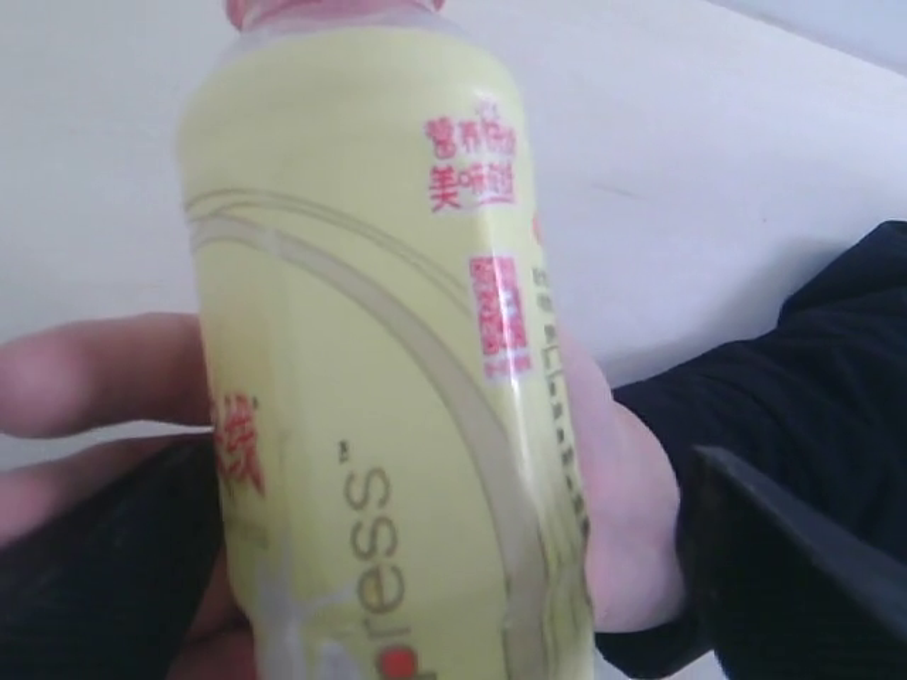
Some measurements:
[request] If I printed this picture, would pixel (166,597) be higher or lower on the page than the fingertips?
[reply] lower
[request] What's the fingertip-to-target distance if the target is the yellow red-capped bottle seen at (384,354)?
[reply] 4.3 cm
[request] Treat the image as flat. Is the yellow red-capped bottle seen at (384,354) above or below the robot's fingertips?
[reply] above
